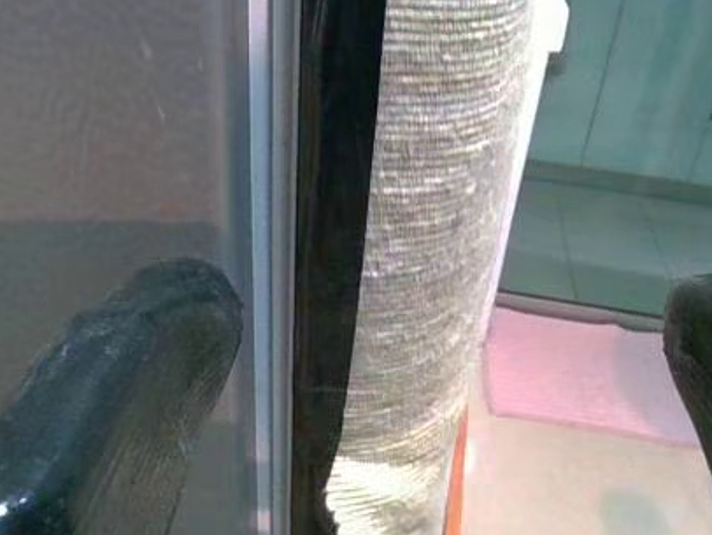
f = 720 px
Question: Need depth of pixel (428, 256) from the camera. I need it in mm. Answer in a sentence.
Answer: From the lens, pixel (428, 256) is about 135 mm away.

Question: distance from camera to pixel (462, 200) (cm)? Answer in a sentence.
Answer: From where the picture was taken, pixel (462, 200) is about 13.3 cm away.

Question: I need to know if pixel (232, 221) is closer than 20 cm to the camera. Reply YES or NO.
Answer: YES

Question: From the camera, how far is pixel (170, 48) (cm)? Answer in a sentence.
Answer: Pixel (170, 48) has a depth from the camera of 11.1 cm.

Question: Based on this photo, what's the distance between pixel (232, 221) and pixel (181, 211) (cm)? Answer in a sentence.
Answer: A straight line from pixel (232, 221) to pixel (181, 211) would be 0.9 cm long.

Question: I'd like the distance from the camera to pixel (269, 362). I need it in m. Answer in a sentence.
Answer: The distance between the lens and pixel (269, 362) is 0.146 m.

